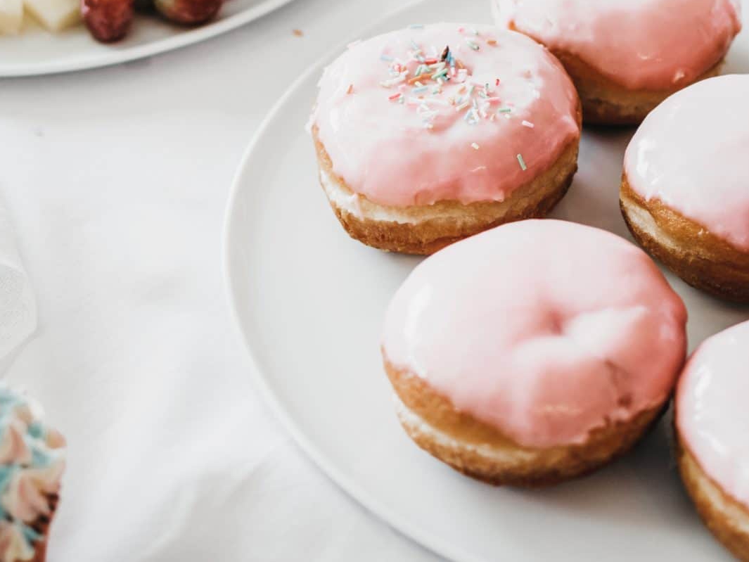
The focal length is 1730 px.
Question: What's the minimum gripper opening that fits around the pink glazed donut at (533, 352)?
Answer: 0.081 metres.

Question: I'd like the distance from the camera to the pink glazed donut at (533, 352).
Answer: 0.463 metres.

